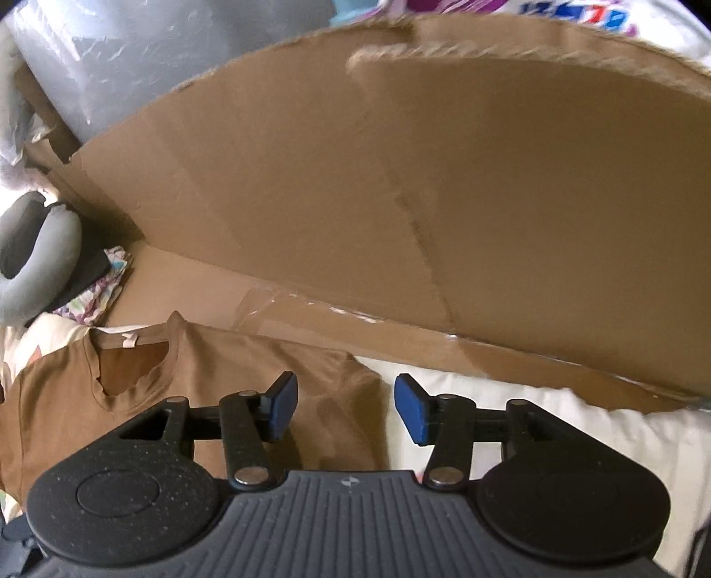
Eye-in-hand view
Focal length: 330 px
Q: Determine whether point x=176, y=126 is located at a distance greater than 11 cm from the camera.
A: yes
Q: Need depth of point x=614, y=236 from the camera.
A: Point x=614, y=236 sits about 8.2 cm away.
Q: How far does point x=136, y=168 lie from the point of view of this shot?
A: I'd estimate 27.8 cm.
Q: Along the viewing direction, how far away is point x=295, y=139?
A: 15.2 cm, roughly.
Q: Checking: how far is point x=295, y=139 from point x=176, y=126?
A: It comes to 11.2 cm.
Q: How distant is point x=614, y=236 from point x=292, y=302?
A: ~28.5 cm
